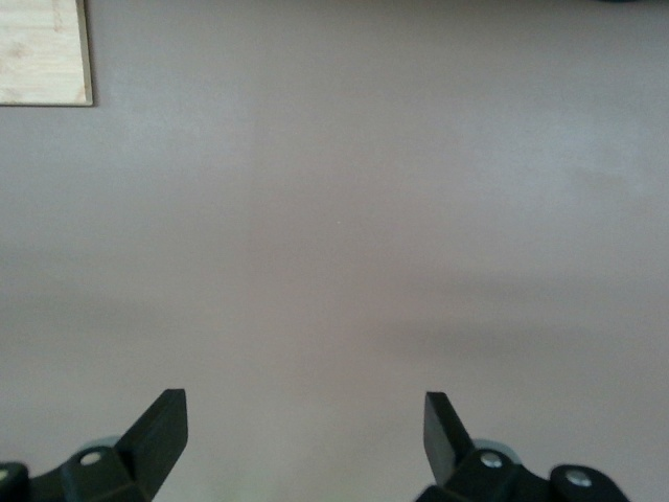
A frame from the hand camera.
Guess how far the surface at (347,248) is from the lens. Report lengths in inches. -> Around 23.5in.
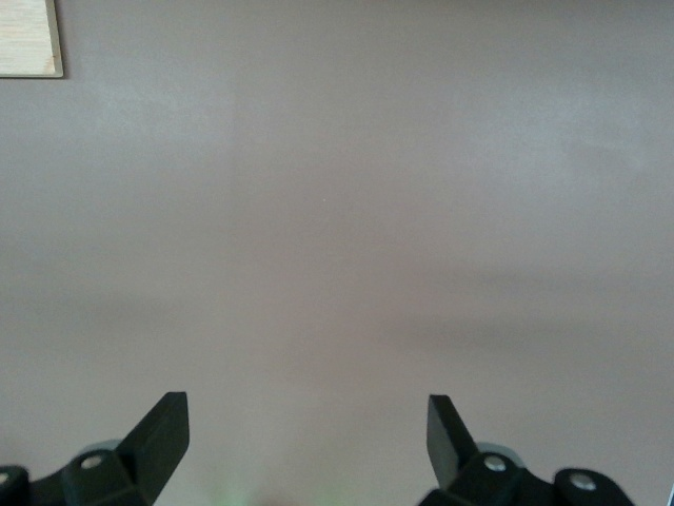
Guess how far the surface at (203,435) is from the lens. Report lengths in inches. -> Around 25.6in.
